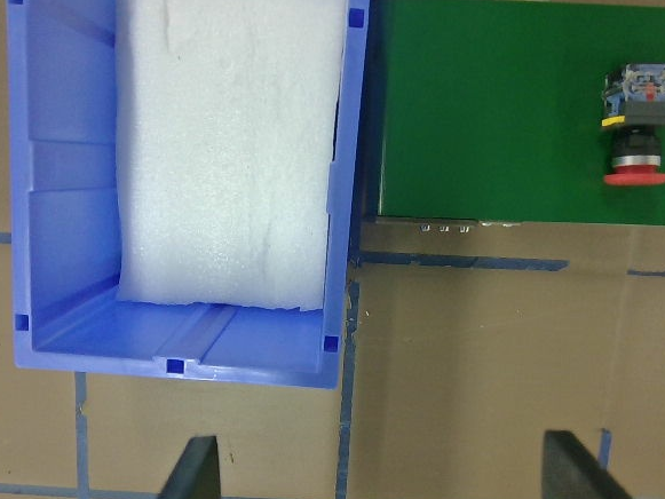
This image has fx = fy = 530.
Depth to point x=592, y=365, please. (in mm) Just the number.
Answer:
472
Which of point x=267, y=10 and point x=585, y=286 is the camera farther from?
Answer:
point x=585, y=286
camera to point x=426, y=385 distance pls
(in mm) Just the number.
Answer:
475
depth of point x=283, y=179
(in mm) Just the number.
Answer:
416
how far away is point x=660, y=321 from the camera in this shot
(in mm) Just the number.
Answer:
466
